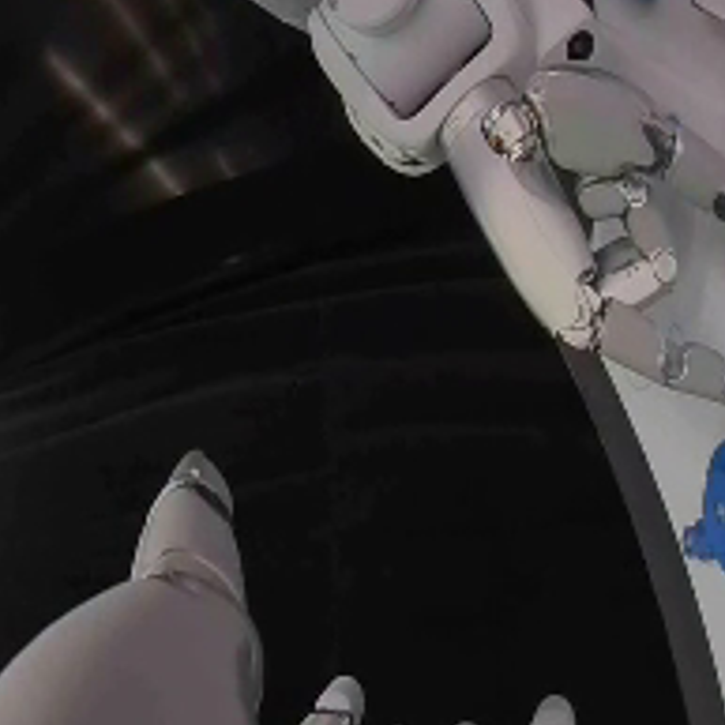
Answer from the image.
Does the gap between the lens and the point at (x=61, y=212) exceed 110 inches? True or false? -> false
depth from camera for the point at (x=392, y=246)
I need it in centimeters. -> 132.3 centimeters
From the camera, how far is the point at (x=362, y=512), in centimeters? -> 81.8 centimeters
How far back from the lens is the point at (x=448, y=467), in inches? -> 33.7 inches
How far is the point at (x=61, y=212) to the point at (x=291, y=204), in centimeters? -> 59.5 centimeters
